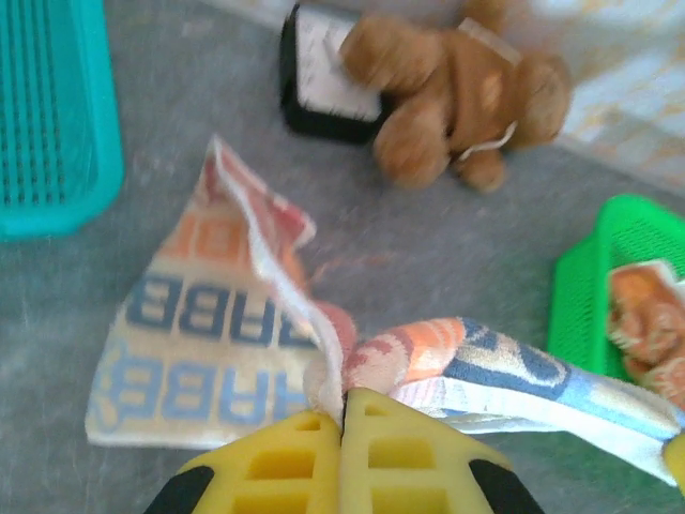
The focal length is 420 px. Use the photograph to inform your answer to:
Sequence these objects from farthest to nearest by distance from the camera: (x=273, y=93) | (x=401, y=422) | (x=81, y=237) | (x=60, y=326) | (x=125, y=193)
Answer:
(x=273, y=93), (x=125, y=193), (x=81, y=237), (x=60, y=326), (x=401, y=422)

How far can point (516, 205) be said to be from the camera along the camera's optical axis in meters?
0.517

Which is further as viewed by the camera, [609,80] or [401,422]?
[609,80]

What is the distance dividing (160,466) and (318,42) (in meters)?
0.421

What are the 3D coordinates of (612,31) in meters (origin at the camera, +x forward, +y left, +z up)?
(0.475, -0.313, 0.258)

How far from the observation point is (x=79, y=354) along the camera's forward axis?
307mm

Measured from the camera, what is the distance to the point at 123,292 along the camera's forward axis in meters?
0.331

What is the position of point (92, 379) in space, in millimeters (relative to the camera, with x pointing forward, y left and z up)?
(305, 179, -89)

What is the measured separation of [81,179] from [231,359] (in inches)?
7.44

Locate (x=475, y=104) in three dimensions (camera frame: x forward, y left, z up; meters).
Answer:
(0.438, -0.145, 0.161)

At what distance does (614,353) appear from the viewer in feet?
1.598

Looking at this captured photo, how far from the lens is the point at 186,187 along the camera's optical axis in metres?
0.377

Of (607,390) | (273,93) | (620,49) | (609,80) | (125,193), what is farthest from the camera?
(609,80)

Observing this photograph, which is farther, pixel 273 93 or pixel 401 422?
pixel 273 93

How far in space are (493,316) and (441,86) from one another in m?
0.247

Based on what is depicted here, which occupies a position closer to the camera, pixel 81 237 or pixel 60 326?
pixel 60 326

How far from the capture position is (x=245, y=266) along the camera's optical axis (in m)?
0.358

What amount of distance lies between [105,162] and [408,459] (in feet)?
0.838

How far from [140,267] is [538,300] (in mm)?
416

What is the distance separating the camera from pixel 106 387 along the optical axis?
0.992 feet

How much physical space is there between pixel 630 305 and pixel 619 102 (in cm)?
27.4

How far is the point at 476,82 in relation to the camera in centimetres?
43.5

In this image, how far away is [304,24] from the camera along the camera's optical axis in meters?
0.443
